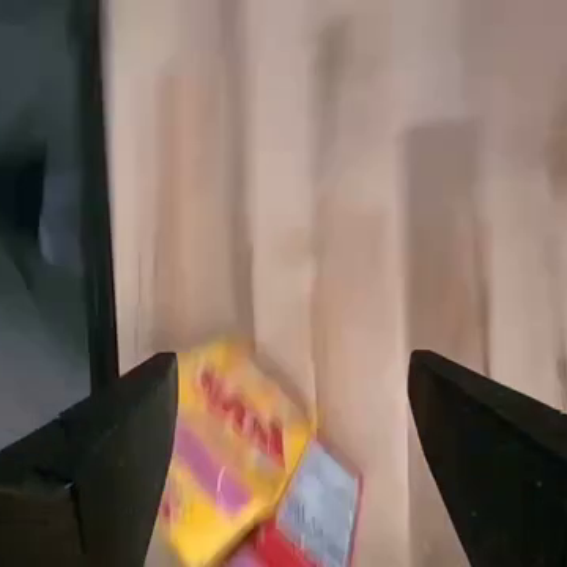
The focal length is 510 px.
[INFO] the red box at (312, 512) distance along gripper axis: 0.082 meters.
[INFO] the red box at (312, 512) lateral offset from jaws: 0.016 meters to the right.
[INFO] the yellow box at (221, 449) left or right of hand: Left.
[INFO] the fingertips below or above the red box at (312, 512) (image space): Above.
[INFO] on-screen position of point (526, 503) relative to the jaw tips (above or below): Below.
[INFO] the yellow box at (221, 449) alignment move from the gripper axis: 0.023 meters to the left; 0.079 meters down.
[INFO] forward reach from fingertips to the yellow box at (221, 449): 0.075 meters.
